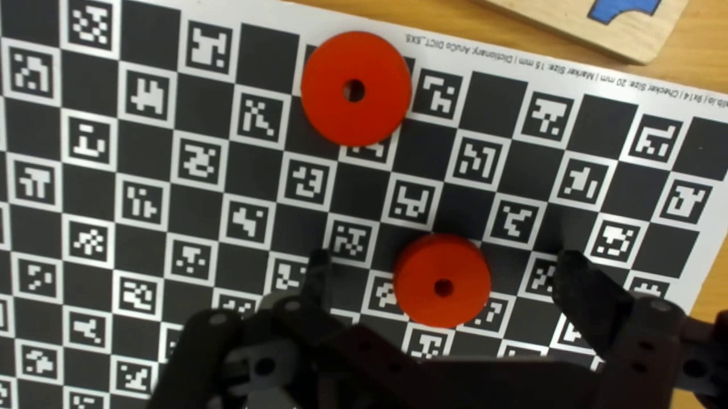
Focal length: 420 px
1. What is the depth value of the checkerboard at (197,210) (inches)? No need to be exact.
6 in.
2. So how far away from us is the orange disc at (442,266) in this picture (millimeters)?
150 mm.
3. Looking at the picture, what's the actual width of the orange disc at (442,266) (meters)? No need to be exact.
0.03 m.
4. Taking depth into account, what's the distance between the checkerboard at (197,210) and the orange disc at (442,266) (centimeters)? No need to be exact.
10 cm.
